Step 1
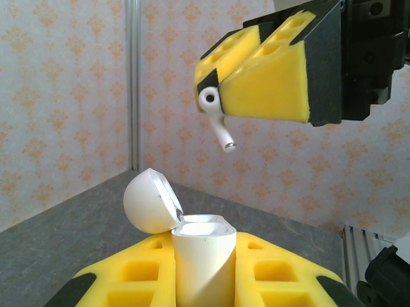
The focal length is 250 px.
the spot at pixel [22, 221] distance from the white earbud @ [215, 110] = 0.71 meters
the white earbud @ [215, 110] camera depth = 0.11 meters
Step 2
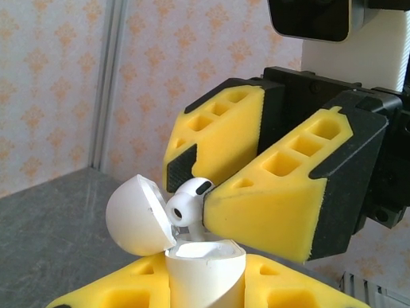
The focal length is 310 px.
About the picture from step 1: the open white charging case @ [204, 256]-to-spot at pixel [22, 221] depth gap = 0.55 meters
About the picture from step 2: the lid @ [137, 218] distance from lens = 0.07 meters
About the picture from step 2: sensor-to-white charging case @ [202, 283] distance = 0.07 meters
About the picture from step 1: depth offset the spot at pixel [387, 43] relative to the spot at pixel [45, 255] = -0.38 meters
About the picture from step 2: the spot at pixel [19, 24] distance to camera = 0.60 meters
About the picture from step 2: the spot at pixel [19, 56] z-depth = 0.62 meters
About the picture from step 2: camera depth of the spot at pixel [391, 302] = 0.65 meters
